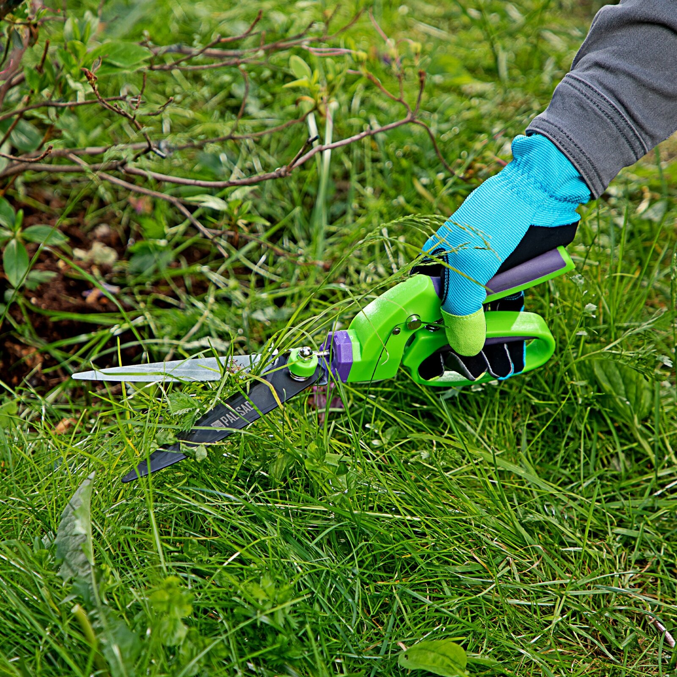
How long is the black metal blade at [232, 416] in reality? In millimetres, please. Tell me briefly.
144 mm, roughly.

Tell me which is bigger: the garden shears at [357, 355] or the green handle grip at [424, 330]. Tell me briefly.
Going with the garden shears.

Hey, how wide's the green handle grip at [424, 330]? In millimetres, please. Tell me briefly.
Just about 73 mm.

